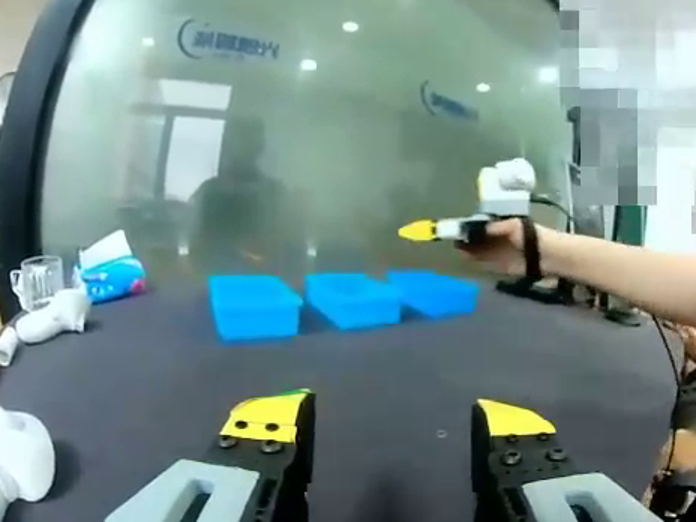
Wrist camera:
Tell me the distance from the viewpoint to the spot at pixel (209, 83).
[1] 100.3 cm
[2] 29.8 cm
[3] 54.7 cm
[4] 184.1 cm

3

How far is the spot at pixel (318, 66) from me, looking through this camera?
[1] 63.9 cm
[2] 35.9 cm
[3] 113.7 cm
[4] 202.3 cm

1

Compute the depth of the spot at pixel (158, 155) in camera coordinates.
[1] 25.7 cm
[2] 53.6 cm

2

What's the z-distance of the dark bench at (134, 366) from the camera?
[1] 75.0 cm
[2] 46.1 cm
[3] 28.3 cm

3

